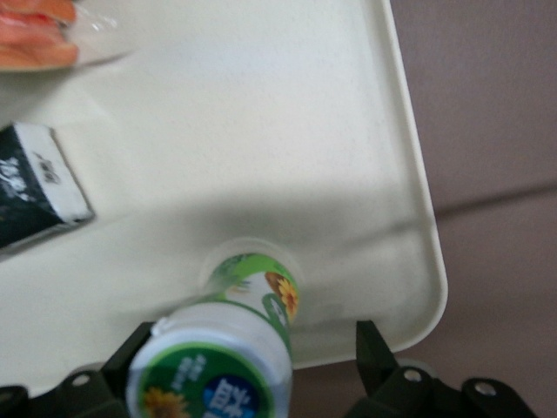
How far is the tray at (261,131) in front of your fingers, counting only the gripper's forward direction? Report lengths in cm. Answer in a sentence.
The forward distance from the fingertips along the gripper's pointing direction to the tray at (261,131) is 2.8 cm.
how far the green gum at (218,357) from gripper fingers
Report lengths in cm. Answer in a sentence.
The green gum at (218,357) lies roughly 6.1 cm from the fingertips.
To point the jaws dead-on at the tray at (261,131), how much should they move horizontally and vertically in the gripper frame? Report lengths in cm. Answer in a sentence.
To line the gripper up with the tray at (261,131) in its own frame, it should move 0.1 cm to the left and 9.0 cm up.
